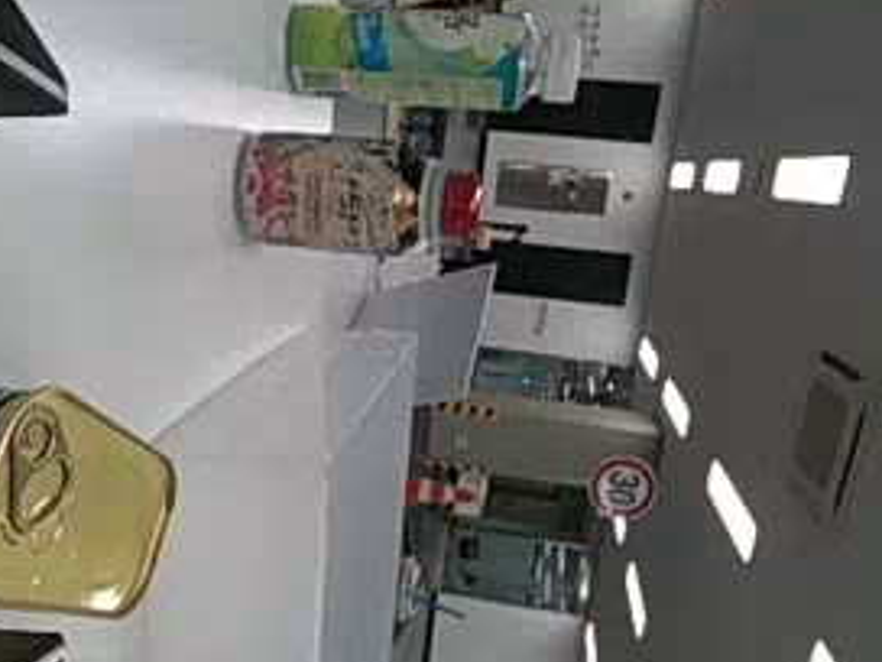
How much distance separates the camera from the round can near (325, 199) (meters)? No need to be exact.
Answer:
0.39
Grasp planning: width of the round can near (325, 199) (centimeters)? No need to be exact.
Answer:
6
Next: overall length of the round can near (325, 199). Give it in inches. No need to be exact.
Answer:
4
